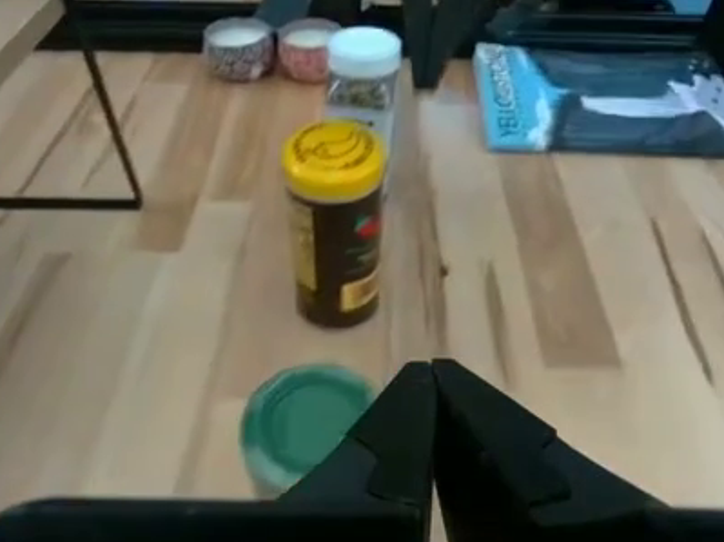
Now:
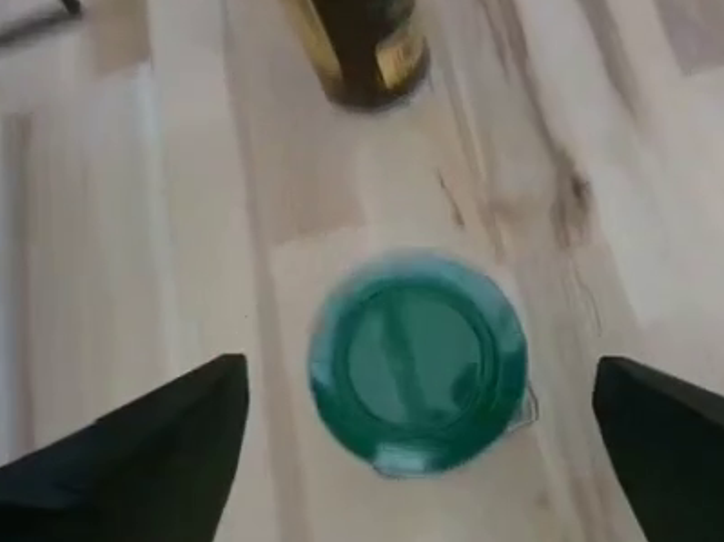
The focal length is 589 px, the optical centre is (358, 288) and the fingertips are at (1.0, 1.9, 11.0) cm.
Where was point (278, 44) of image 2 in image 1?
[275, 271]
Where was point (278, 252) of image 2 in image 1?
[222, 404]
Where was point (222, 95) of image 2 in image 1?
[221, 289]
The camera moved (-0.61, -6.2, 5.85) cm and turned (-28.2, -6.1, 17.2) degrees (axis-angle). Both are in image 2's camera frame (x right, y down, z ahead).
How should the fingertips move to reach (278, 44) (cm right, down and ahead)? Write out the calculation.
In image 1: (275, 271)
Lens distortion: small
Corrected for the turn = (275, 271) rotated by (28.2, 6.1, -17.2) degrees = (282, -22)
Shift in y = -22 - 44 = -66 px
Pixels from centre = -22 - 288 = -310 px
Depth = (focal length * move down - pixels from centre * move ahead) / shift = (589 * (-6.2) - (-310) * 5.85) / (-66) = (-3651.8 - (-1813.5)) / (-66) = -1838.3 / (-66) = 27.9 cm
Right of the camera = (x - centre x) * depth / focal length = (278 - 358) * 27.9 / 589 = -3.8 cm
Down from the camera = (y - centre y) * depth / focal length = (44 - 288) * 27.9 / 589 = -11.6 cm
Offset = (right, down, depth) - fingertips = (-3.8, -11.6, 27.9) - (1.0, 1.9, 11.0) = (-4.8, -13.5, 16.9) cm
Would closing now pinch that exact spot? no
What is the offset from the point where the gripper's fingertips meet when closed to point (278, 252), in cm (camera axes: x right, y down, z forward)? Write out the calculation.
In image 1: (222, 404)
Lens distortion: small
Corrected for the turn = (222, 404) rotated by (28.2, 6.1, -17.2) degrees = (282, 138)
Shift in y = 138 - 252 = -114 px
Pixels from centre = 138 - 288 = -150 px
Depth = (focal length * move down - pixels from centre * move ahead) / shift = (589 * (-6.2) - (-150) * 5.85) / (-114) = (-3651.8 - (-877.5)) / (-114) = -2774.3 / (-114) = 24.3 cm
Right of the camera = (x - centre x) * depth / focal length = (278 - 358) * 24.3 / 589 = -3.3 cm
Down from the camera = (y - centre y) * depth / focal length = (252 - 288) * 24.3 / 589 = -1.5 cm
Offset = (right, down, depth) - fingertips = (-3.3, -1.5, 24.3) - (1.0, 1.9, 11.0) = (-4.3, -3.4, 13.3) cm
Would closing now pinch that exact spot? no
